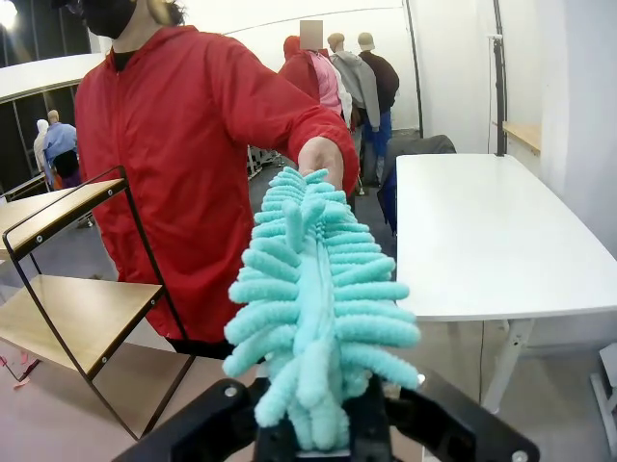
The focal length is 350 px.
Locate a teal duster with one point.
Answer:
(313, 308)

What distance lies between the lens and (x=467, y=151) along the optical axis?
341.6 centimetres

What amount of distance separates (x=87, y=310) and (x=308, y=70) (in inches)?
82.05

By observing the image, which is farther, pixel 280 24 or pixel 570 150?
pixel 280 24

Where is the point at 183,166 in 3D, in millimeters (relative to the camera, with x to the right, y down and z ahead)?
(-240, -139, 623)

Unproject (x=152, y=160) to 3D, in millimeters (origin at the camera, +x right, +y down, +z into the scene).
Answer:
(-304, -155, 615)

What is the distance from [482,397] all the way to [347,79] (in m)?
2.757

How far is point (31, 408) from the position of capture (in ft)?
1.516

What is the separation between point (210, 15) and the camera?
5.246 meters

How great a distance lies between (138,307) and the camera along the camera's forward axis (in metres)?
0.465

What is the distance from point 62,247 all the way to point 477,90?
194.24 inches

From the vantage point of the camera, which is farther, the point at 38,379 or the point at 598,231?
the point at 598,231

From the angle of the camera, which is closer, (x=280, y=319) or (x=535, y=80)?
(x=280, y=319)

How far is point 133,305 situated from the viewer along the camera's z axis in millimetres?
470

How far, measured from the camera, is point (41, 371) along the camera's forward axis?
1.835ft

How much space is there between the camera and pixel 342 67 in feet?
9.410

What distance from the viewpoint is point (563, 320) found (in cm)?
125.1

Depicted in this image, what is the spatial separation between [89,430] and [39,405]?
0.165 meters
